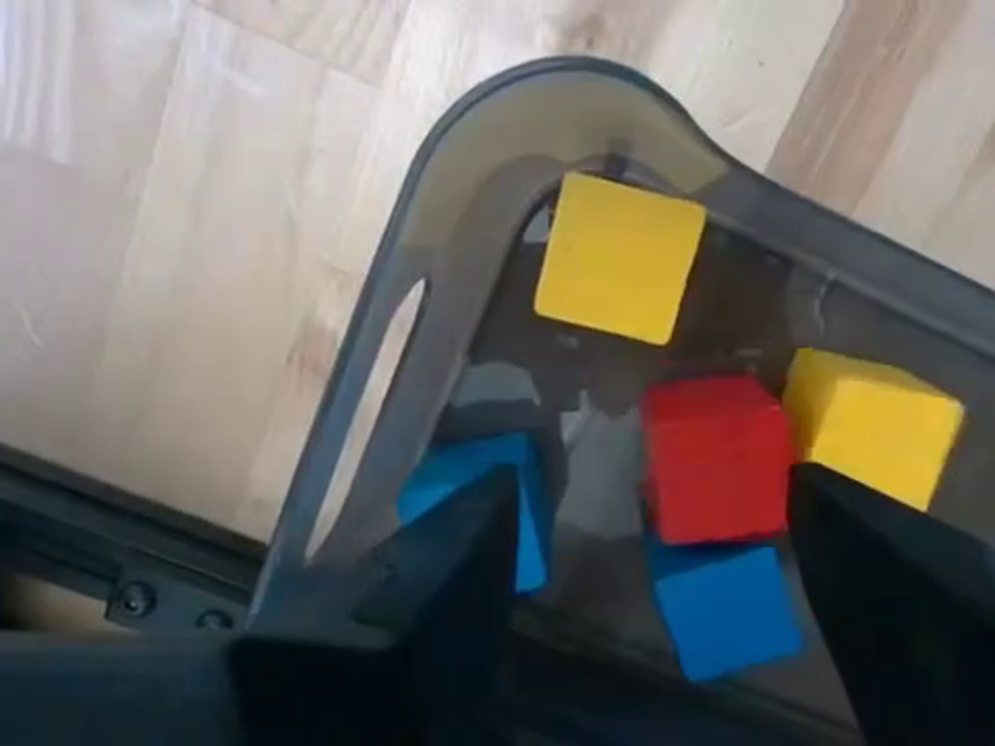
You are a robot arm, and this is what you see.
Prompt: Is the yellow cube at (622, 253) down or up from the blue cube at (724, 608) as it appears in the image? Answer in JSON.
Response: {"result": "up"}

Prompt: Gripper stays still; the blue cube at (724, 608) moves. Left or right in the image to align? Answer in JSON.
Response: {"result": "left"}

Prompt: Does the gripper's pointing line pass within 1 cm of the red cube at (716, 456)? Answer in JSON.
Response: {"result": false}

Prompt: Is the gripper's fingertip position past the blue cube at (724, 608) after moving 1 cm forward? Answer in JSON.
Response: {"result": false}

